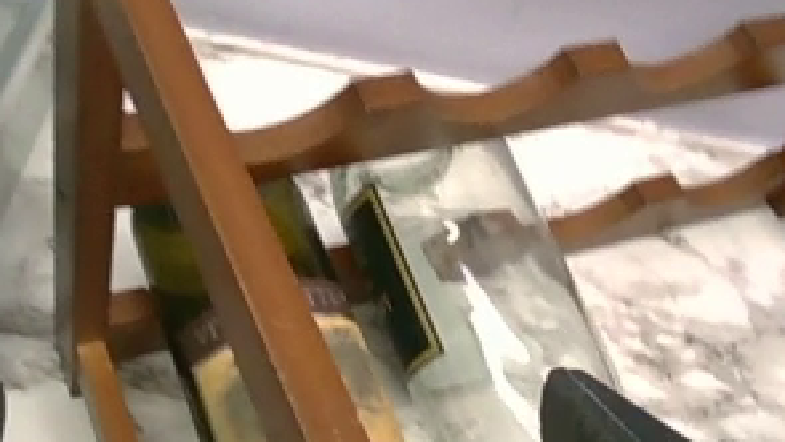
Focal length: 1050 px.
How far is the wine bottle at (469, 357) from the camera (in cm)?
44.4
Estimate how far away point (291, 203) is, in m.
0.439
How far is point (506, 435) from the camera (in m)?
0.418
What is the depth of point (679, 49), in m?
0.598
